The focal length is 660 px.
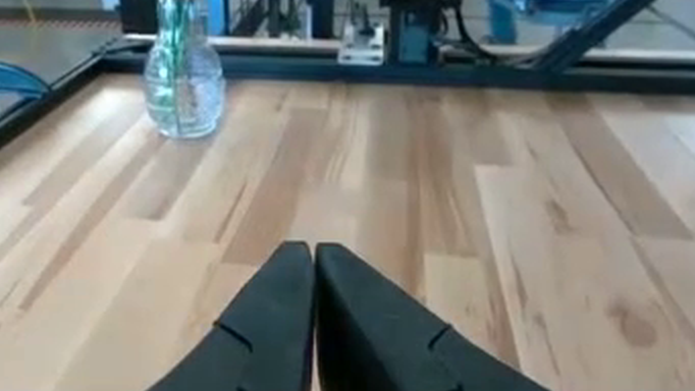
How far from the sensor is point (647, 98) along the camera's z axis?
0.725 meters

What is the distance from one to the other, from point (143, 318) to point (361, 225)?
0.168 metres

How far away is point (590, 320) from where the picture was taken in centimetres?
38.4

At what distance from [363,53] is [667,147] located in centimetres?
32.3

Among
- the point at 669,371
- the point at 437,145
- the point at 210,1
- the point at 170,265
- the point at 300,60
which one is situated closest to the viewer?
the point at 669,371

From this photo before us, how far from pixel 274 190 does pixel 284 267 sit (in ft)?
1.375

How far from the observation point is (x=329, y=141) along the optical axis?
0.596 metres

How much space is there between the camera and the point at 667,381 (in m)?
0.345

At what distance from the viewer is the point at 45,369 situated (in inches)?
12.73

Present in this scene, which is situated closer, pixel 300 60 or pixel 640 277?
pixel 640 277

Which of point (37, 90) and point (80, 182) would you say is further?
point (37, 90)

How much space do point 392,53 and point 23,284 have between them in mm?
491

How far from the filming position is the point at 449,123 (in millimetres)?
645

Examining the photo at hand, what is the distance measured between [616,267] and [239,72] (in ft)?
1.552

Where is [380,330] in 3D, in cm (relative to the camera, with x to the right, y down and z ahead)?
(0.3, 1.5, 7.6)

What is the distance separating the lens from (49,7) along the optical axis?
15.152 ft

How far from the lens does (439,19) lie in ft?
2.356

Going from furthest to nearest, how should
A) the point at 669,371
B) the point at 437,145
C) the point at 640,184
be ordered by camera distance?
1. the point at 437,145
2. the point at 640,184
3. the point at 669,371

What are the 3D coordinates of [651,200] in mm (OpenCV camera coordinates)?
(219, 3, 516)

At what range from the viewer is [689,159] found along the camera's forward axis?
0.587 metres

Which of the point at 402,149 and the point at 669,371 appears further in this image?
the point at 402,149

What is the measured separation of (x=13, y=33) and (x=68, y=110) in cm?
393.7

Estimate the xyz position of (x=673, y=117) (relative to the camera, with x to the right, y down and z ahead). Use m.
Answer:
(0.309, -0.077, 0.677)
